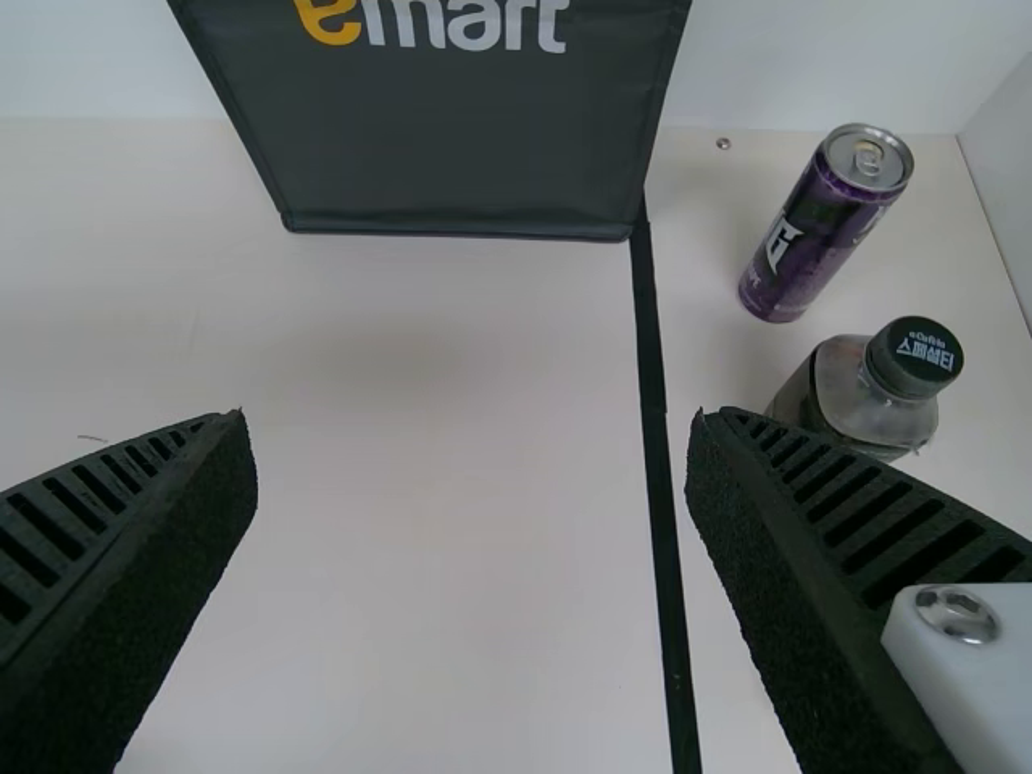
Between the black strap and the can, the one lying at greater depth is the black strap.
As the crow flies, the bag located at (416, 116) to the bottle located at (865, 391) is 12.6 inches.
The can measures 2.1 inches across.
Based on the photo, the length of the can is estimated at 6.2 inches.
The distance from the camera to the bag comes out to 16.5 inches.
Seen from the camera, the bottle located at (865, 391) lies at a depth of 12.8 inches.
